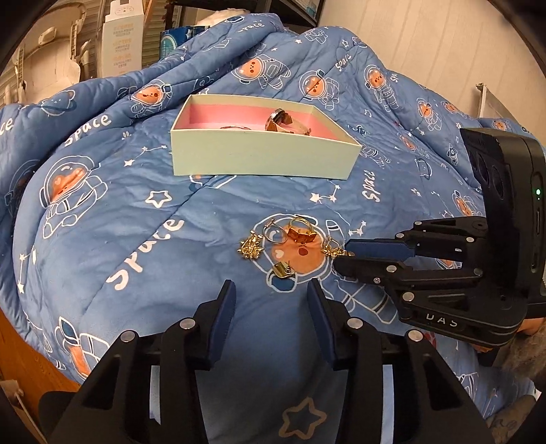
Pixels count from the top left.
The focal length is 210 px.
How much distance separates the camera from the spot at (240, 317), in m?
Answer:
Approximately 0.109 m
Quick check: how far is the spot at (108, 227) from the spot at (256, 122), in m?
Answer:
Approximately 0.264 m
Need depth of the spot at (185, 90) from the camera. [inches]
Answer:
Approximately 11.0 in
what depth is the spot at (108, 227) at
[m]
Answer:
Approximately 0.122 m
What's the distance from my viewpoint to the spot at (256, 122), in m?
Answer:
Approximately 0.300 m
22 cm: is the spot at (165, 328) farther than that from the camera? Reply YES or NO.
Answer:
NO
